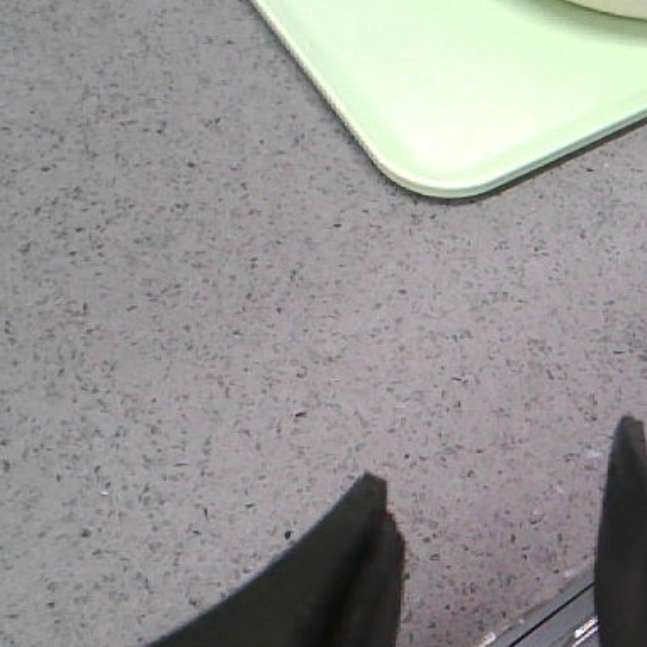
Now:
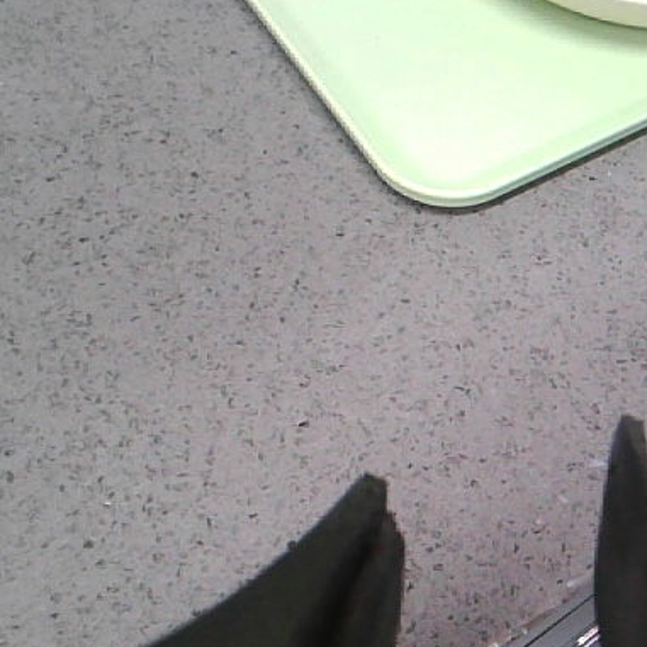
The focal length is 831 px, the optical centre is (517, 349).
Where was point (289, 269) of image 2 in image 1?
[286, 259]
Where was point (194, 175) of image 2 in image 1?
[190, 165]
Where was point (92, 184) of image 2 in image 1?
[88, 173]
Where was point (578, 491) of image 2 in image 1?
[574, 482]
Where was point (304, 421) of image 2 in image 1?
[301, 412]
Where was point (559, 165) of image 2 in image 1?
[556, 156]
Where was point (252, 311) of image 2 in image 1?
[249, 301]
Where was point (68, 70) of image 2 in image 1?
[64, 59]
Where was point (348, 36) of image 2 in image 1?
[346, 26]
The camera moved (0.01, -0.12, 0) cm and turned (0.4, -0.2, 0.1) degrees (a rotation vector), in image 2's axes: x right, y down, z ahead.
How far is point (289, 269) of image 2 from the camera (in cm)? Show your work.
In image 1: (286, 259)
Lens distortion: small
With the camera's turn undone = (286, 259) rotated by (-0.4, 0.2, -0.1) degrees = (289, 265)
Shift in y = 265 − 269 = -4 px, too small to triangulate
Estimated depth ≈ 31.9 cm
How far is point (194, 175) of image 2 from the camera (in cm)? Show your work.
In image 1: (190, 165)
Lens distortion: small
With the camera's turn undone = (190, 165) rotated by (-0.4, 0.2, -0.1) degrees = (194, 172)
Shift in y = 172 − 175 = -3 px, too small to triangulate
Estimated depth ≈ 33.7 cm
